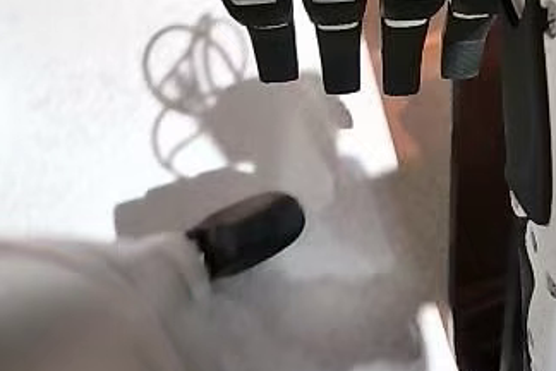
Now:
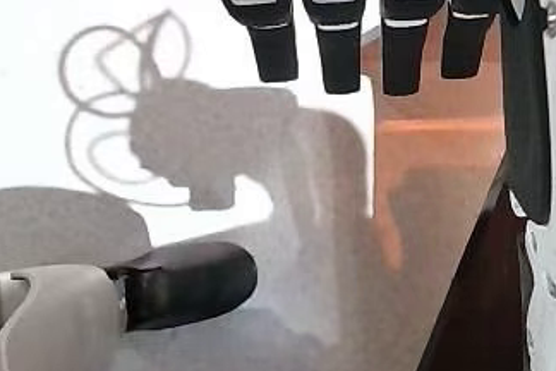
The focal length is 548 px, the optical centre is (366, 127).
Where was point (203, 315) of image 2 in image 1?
[265, 253]
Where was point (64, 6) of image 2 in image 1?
[75, 31]
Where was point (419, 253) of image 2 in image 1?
[441, 159]
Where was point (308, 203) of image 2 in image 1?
[331, 142]
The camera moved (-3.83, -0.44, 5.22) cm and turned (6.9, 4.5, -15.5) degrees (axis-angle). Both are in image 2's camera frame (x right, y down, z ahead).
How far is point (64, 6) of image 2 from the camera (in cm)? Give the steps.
Match in image 1: (75, 31)
Lens distortion: small
Without the rotation = (75, 31) rotated by (-6.9, -4.5, 15.5) degrees = (54, 13)
Parallax in x = 54 - 64 = -10 px
Pixels from centre = 54 - 366 = -312 px
Depth = (focal length * move right - pixels from centre * move ahead) / parallax = (548 * (-3.83) - (-312) * 5.22) / (-10) = (-2098.84 - (-1628.64)) / (-10) = -470.2 / (-10) = 47.0 cm
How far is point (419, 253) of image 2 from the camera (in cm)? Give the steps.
Match in image 1: (441, 159)
Lens distortion: small
Without the rotation = (441, 159) rotated by (-6.9, -4.5, 15.5) degrees = (379, 238)
Parallax in x = 379 - 419 = -40 px
Pixels from centre = 379 - 366 = 13 px
Depth = (focal length * move right - pixels from centre * move ahead) / parallax = (548 * (-3.83) - 13 * 5.22) / (-40) = (-2098.84 - 67.86) / (-40) = -2166.7 / (-40) = 54.2 cm
